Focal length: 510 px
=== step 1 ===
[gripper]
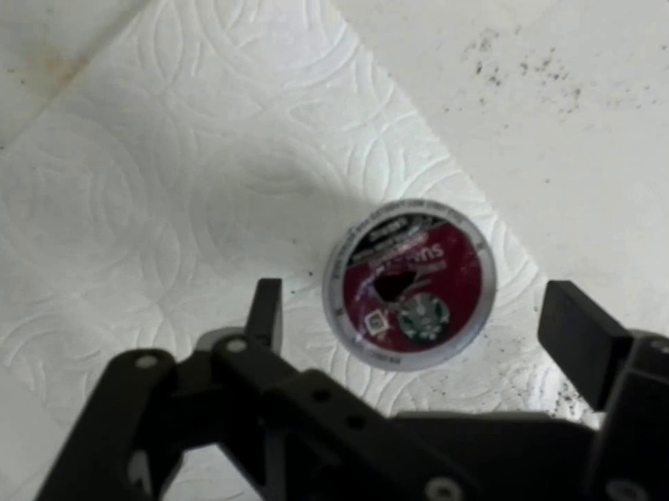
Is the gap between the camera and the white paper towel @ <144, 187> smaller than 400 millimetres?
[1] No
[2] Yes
[2] Yes
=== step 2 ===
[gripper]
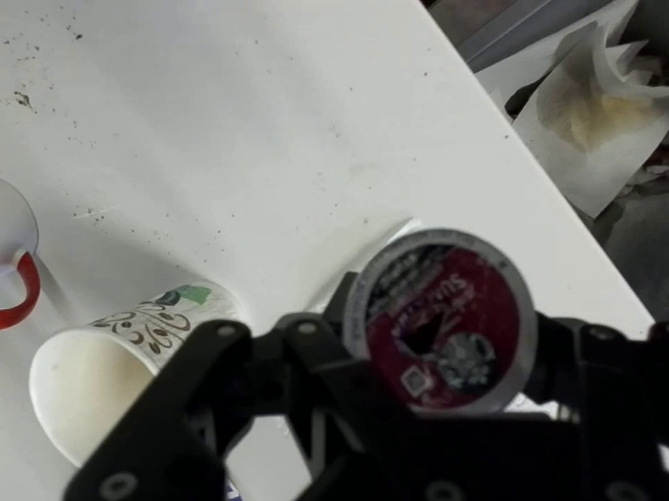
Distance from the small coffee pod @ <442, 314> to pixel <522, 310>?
20 millimetres
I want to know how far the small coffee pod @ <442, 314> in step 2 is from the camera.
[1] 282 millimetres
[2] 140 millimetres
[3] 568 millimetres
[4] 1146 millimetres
[2] 140 millimetres
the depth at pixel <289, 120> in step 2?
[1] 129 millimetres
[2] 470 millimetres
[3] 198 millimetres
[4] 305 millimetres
[4] 305 millimetres
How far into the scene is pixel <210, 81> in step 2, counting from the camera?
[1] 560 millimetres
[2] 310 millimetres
[2] 310 millimetres
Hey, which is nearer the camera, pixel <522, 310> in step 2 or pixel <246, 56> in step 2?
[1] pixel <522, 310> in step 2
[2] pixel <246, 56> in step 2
[1] pixel <522, 310> in step 2
